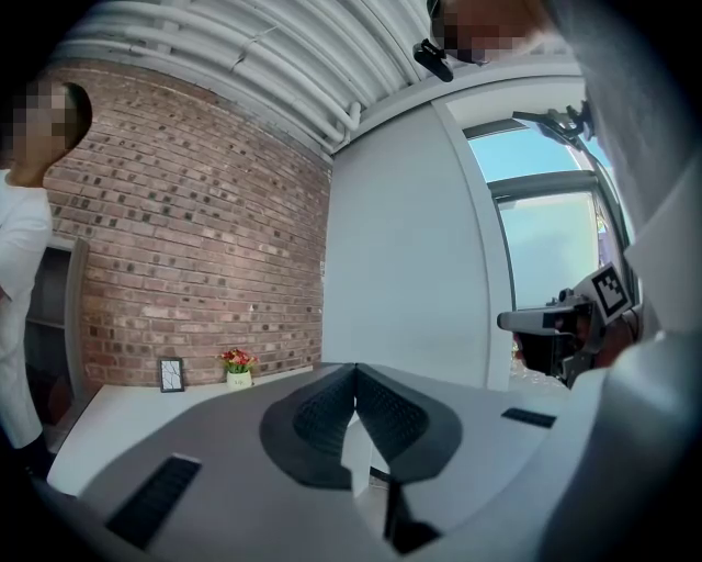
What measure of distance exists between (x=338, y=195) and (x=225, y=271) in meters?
1.076

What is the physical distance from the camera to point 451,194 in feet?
2.526

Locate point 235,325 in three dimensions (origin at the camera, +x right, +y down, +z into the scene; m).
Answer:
(-0.618, 0.229, 0.771)

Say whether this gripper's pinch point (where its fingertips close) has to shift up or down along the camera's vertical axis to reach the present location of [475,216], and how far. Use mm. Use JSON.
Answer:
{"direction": "up", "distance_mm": 384}

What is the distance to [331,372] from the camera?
100 millimetres

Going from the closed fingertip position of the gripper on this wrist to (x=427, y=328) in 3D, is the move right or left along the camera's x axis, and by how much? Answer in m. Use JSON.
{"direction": "right", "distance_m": 0.374}

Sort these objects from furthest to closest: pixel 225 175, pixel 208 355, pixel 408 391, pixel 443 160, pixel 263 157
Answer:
pixel 263 157
pixel 443 160
pixel 225 175
pixel 208 355
pixel 408 391

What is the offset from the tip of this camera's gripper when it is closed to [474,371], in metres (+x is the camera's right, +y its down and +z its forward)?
(0.548, 0.347, 0.482)

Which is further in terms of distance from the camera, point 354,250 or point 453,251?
point 354,250

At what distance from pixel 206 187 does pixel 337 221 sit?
936 mm

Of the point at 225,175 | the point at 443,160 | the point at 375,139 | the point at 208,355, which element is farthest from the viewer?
the point at 375,139

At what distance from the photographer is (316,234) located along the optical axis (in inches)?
50.02

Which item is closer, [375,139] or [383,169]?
[383,169]

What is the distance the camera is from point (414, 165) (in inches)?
36.84

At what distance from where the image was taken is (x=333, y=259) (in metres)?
1.263

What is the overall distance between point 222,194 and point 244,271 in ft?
1.531

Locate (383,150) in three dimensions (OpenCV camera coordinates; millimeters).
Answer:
(262, -1063, 1117)

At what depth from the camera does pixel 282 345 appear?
3.194 feet

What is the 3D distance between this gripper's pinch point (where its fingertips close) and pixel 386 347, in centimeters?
86.8

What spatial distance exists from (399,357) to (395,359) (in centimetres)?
3.0

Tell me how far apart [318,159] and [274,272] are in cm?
118.2

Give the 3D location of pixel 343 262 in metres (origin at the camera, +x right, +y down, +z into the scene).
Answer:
(-0.050, -0.144, 1.195)

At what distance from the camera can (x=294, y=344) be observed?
3.419 ft

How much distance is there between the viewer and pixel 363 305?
3.408ft

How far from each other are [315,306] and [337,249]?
0.465 meters

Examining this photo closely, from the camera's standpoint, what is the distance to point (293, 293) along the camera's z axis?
1.076 metres

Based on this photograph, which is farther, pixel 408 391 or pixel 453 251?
pixel 453 251
